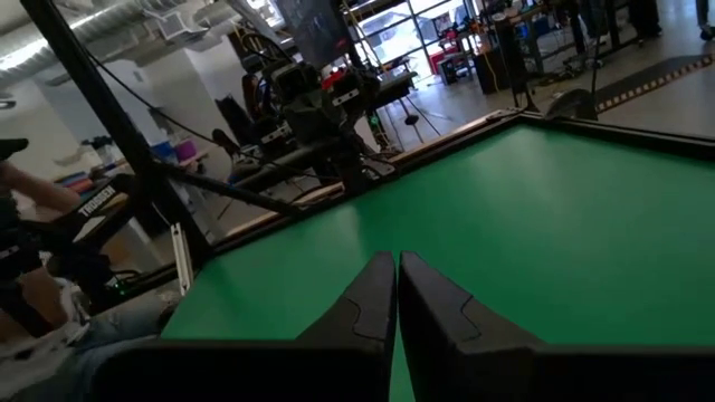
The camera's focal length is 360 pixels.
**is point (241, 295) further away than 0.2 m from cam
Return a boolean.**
true

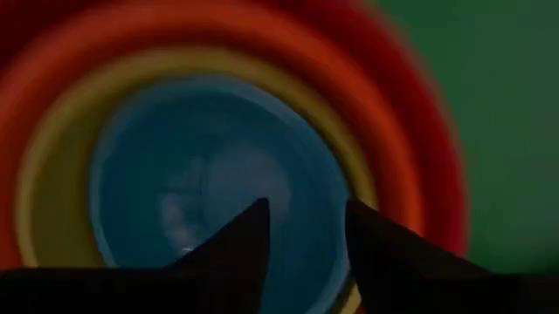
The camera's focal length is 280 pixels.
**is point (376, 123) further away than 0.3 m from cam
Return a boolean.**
false

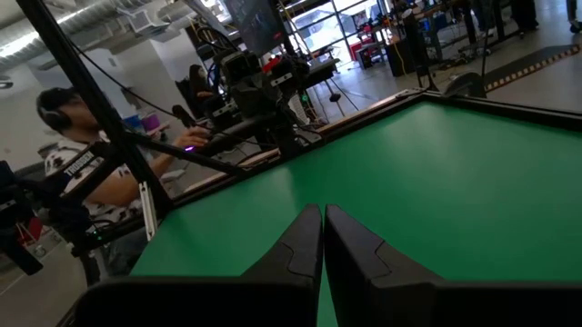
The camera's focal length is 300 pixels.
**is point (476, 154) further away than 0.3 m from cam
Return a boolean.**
true

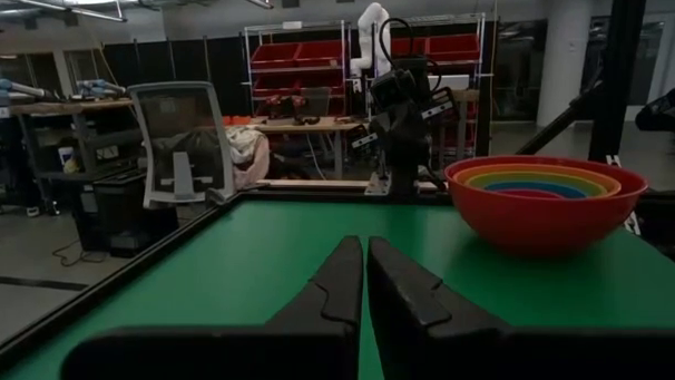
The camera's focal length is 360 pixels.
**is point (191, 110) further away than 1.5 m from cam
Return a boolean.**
true

